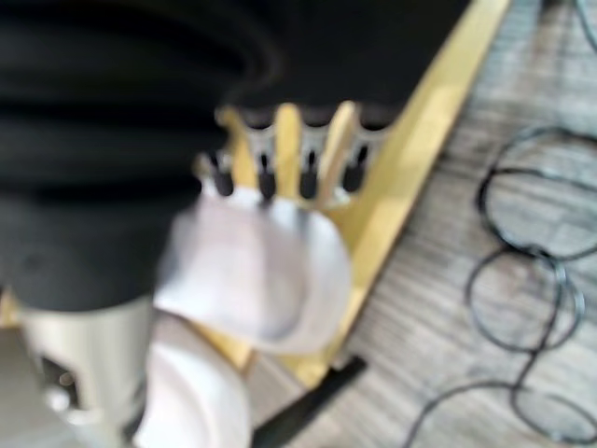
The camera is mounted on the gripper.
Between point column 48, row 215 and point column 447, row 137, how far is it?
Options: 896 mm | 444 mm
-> 444 mm
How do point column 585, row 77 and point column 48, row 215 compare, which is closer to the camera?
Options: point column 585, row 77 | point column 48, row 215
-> point column 48, row 215
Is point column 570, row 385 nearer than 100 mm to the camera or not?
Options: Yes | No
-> No
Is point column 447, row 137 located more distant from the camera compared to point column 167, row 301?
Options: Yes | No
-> Yes
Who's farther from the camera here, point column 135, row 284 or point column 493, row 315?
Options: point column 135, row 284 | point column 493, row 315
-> point column 493, row 315
